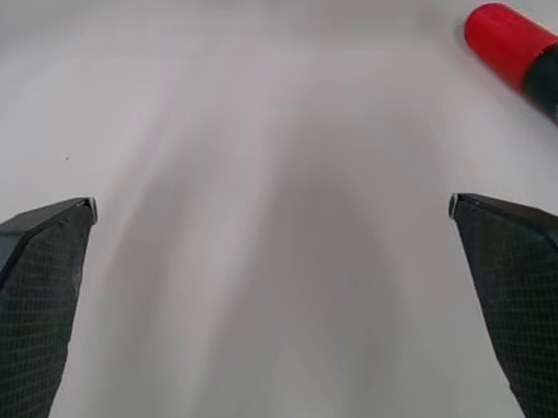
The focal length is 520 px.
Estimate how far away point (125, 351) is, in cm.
12.6
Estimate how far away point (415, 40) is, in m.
0.19
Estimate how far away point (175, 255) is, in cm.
14.2
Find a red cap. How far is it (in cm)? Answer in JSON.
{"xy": [509, 41], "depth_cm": 16.0}
